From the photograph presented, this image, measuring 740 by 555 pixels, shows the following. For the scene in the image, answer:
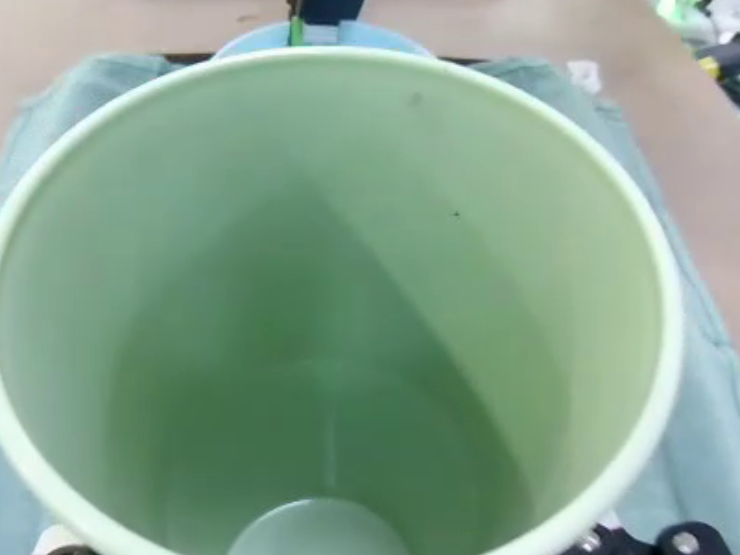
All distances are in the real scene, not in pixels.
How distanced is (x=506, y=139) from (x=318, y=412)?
9.0cm

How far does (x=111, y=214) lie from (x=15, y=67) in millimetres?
370

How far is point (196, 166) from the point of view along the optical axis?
11.9 cm

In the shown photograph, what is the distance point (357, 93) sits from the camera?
119 millimetres

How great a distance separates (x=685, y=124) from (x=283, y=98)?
37.7 cm

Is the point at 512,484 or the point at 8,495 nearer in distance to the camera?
the point at 512,484

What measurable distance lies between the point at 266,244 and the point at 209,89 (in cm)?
3.7

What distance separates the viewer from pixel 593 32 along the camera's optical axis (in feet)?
1.588

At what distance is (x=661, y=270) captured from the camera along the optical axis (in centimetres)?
8.5

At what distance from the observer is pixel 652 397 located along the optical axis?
0.246ft

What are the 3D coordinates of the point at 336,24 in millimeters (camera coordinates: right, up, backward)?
(-13, 113, -288)

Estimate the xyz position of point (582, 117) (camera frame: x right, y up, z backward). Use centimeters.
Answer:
(12.2, 8.8, -36.1)

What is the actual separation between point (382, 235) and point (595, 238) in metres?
0.047

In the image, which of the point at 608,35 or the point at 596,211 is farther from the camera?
the point at 608,35

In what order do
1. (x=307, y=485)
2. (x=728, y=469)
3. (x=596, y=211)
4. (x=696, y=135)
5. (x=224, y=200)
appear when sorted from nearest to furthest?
(x=596, y=211), (x=224, y=200), (x=307, y=485), (x=728, y=469), (x=696, y=135)

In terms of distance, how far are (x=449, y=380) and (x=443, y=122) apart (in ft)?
0.197

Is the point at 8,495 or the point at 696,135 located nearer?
the point at 8,495

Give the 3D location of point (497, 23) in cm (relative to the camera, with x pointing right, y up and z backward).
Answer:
(10.0, 18.9, -47.7)

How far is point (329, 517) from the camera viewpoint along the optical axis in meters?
0.189

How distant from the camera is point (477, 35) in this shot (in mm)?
458

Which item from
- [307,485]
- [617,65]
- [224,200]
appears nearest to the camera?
[224,200]

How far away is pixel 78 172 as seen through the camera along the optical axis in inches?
3.86

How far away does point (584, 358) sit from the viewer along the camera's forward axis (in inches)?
4.23
